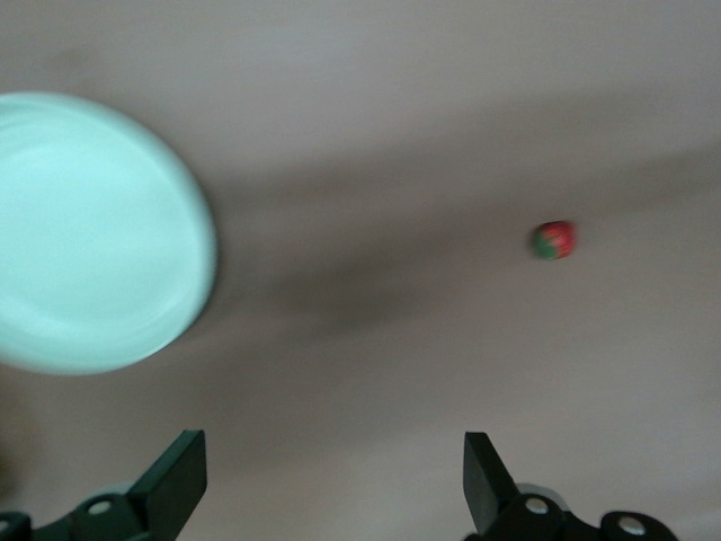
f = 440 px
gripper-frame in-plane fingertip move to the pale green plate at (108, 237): left: 7.1 in / up: 3.0 in
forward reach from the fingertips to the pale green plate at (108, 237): 6.6 in
